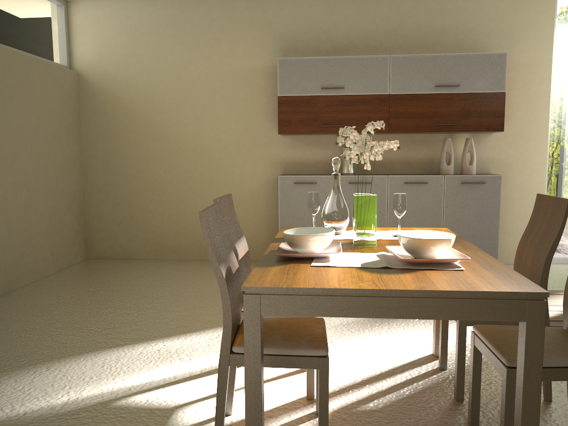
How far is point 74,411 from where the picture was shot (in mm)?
2390

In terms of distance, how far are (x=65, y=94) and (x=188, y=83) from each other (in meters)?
1.34

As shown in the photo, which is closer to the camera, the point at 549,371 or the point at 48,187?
the point at 549,371

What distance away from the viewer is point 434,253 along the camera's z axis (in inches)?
77.2

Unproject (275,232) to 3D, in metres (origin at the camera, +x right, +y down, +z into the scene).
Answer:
(-0.10, 0.22, 5.70)

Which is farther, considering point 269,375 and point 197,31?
point 197,31

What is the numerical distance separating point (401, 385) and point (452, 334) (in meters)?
0.93

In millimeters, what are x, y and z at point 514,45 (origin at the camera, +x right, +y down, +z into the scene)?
(2446, -1775, 5220)

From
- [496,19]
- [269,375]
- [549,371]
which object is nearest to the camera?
[549,371]

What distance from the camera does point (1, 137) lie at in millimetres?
4377

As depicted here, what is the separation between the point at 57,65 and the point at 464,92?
14.4 feet

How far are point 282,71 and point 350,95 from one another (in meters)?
0.76

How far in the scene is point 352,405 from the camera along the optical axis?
2.44 metres

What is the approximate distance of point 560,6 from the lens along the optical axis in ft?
17.2

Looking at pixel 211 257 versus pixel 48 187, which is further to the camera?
pixel 48 187

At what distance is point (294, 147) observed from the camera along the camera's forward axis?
5563mm

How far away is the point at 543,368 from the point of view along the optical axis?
1.83 m

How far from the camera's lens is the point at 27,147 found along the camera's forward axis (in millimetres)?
4747

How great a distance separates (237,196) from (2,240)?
7.88ft

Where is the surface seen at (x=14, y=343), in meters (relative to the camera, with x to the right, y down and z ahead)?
(-1.79, 0.87, 3.27)

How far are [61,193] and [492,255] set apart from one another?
4.66 meters

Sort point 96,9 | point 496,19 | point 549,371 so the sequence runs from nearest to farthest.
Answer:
point 549,371 → point 496,19 → point 96,9

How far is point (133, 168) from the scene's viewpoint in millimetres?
5770
